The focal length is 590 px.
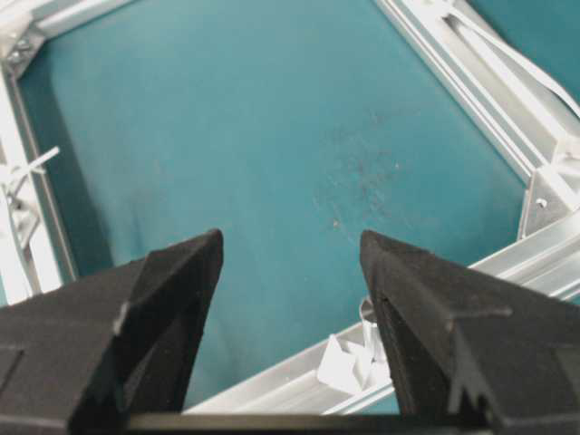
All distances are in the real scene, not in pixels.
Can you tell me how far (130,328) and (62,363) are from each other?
0.040ft

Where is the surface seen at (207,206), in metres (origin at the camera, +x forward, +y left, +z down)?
(0.333, 0.045, -0.011)

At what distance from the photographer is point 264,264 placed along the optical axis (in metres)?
0.311

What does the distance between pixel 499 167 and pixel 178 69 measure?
21.0 centimetres

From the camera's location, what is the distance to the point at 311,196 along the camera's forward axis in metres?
0.326

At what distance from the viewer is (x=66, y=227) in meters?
0.339

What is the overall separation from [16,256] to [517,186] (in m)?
0.263

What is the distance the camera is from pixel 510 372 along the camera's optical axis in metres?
0.072

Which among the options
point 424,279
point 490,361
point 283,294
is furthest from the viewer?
point 283,294

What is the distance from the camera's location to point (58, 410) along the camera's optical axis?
2.53 inches

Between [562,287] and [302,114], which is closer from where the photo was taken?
[562,287]

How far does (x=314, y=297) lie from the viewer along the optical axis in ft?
0.978

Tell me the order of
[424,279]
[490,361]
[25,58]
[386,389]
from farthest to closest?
[25,58], [386,389], [424,279], [490,361]

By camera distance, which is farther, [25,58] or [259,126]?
[25,58]

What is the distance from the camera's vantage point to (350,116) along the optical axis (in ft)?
1.135

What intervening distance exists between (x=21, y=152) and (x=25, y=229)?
5.3cm

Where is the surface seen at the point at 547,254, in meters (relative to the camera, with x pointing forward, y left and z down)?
(0.261, -0.116, 0.012)

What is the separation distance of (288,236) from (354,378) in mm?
95

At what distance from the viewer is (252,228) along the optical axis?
0.322 metres

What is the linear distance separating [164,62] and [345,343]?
0.234 meters

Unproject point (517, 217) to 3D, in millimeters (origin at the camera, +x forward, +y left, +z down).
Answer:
(301, -118, -5)

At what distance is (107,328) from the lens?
78 millimetres

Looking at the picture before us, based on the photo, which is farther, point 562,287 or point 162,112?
point 162,112
